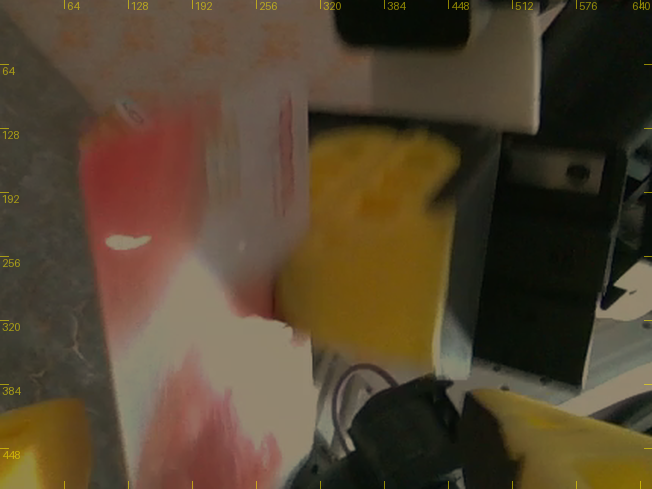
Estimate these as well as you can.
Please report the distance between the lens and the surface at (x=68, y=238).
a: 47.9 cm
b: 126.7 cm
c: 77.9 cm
a
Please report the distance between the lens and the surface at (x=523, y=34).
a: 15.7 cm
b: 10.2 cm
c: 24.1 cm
a
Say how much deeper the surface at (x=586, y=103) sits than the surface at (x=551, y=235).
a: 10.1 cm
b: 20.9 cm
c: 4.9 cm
c
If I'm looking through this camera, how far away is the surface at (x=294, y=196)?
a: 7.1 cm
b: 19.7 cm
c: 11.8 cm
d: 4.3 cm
c
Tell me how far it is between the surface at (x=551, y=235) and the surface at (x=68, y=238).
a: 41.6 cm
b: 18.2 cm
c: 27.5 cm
a
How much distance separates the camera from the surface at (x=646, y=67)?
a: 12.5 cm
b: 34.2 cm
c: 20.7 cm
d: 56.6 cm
c
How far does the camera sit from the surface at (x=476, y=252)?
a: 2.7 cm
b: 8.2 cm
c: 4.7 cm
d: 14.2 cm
d
